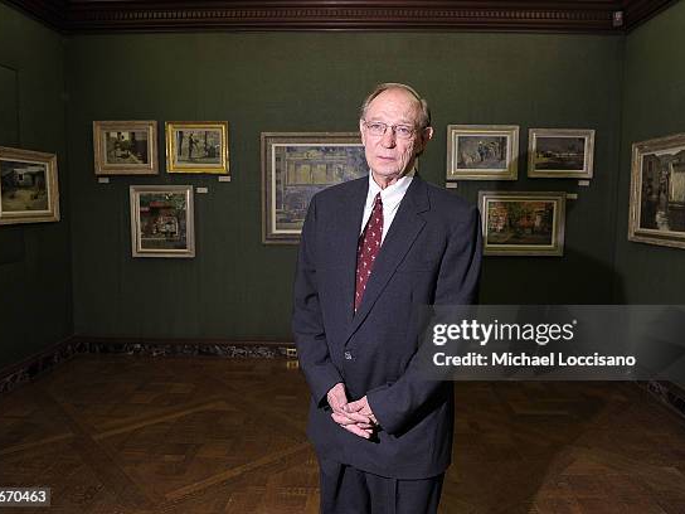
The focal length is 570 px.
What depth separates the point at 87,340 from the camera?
23.4ft

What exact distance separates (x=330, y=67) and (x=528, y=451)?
15.5 ft

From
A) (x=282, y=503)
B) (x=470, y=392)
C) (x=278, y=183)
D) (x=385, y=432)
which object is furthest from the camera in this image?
(x=278, y=183)

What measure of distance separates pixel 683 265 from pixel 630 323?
4.23 ft

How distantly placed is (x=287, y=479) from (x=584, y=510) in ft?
6.41

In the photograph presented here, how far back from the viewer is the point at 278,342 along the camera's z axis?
7.06 m

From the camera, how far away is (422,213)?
2.19 m

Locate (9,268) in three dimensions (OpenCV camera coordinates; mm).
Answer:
(-3418, 123, 5874)

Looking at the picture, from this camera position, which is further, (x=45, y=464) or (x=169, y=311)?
(x=169, y=311)

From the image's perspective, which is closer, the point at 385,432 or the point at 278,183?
the point at 385,432

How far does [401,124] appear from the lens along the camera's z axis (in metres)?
2.12

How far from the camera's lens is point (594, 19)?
652 cm

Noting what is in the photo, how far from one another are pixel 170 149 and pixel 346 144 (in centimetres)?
211

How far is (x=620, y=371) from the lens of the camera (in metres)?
6.39

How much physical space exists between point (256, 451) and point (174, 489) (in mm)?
738

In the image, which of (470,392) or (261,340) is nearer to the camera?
(470,392)

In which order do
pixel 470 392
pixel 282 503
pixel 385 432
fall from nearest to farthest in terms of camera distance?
pixel 385 432 → pixel 282 503 → pixel 470 392

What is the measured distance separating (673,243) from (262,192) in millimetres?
4437

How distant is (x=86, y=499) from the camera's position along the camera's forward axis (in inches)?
145

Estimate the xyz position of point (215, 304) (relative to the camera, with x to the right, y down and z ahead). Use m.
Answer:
(-1.58, 0.59, 7.10)

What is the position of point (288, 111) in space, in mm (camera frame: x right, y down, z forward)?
(-641, -1743, 6824)

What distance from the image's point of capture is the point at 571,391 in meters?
5.91

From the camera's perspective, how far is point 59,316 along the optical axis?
6.86 meters
